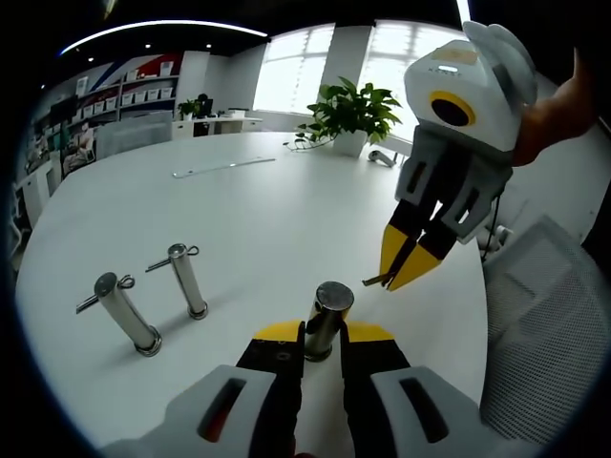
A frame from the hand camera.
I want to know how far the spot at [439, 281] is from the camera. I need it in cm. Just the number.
22.4
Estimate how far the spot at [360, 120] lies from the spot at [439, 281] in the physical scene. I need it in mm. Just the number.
717
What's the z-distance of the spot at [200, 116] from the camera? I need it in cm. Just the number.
252.0
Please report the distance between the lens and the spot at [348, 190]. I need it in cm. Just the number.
43.7
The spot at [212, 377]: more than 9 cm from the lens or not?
Nope.
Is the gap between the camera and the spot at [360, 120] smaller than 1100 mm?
Yep.
